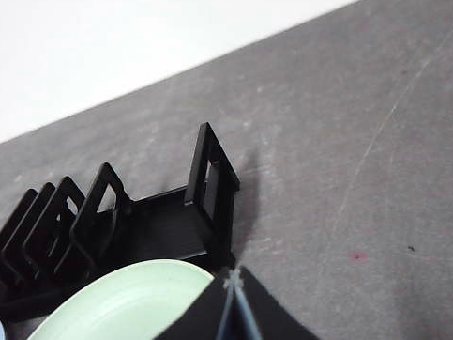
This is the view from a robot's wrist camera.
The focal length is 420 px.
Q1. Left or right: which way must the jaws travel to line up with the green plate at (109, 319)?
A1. left

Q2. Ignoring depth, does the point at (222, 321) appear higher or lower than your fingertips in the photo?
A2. Lower

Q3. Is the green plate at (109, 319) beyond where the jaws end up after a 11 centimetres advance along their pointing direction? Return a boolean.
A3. True

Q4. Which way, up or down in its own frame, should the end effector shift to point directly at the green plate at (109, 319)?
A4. Down

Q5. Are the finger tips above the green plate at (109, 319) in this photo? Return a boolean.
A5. True

